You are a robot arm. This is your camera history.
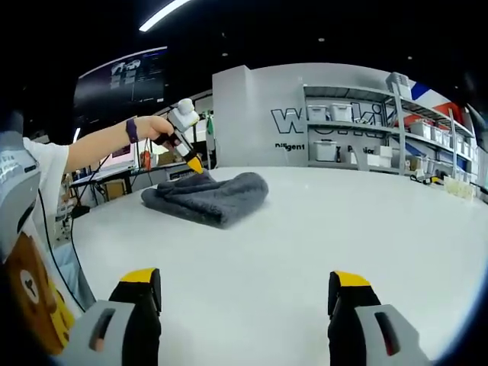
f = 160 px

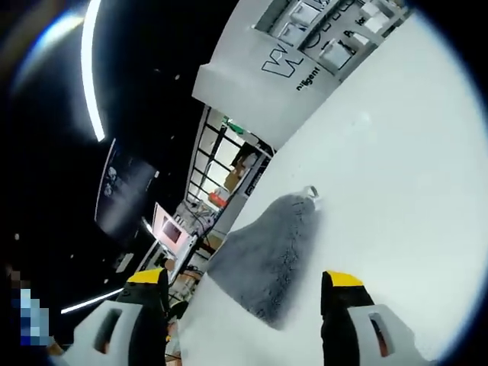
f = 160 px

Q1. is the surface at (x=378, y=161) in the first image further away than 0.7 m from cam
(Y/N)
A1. Y

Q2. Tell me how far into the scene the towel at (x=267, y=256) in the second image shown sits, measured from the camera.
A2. 0.207 m

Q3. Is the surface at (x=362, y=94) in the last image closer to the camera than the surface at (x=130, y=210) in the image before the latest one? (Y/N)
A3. Y

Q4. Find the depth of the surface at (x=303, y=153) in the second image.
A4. 0.498 m

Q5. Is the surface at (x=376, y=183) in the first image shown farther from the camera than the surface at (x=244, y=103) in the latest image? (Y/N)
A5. N

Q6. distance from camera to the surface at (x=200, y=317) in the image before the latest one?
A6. 0.110 m

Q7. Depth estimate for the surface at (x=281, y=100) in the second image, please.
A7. 2.119 m

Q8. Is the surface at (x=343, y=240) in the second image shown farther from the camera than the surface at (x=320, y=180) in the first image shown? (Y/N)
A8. N

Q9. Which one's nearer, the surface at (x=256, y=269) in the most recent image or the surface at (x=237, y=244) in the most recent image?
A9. the surface at (x=256, y=269) in the most recent image

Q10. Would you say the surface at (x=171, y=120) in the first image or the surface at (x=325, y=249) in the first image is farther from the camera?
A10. the surface at (x=171, y=120) in the first image

